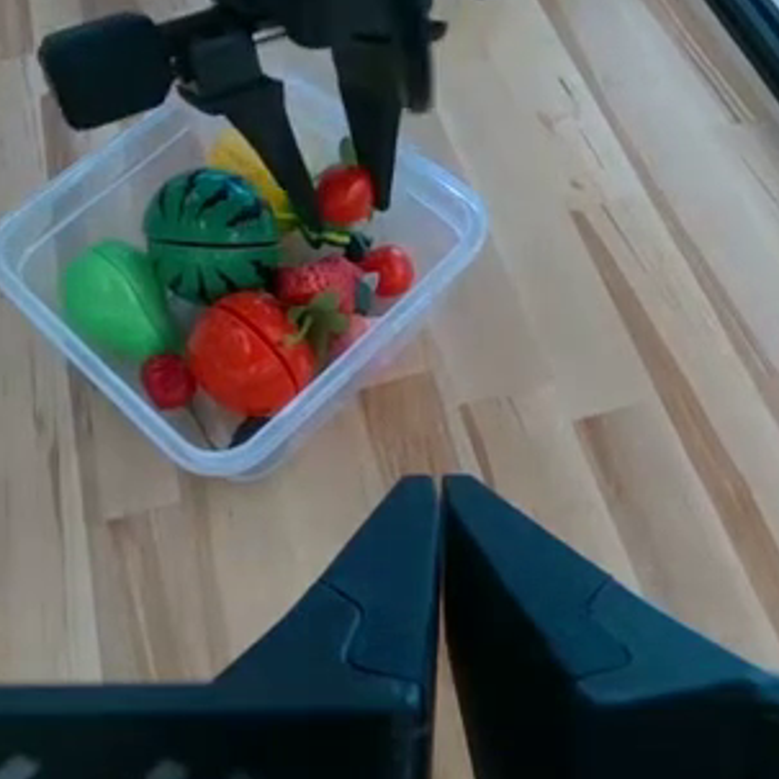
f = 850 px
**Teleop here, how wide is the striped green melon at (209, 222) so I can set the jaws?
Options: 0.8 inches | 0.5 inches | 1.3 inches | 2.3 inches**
2.3 inches

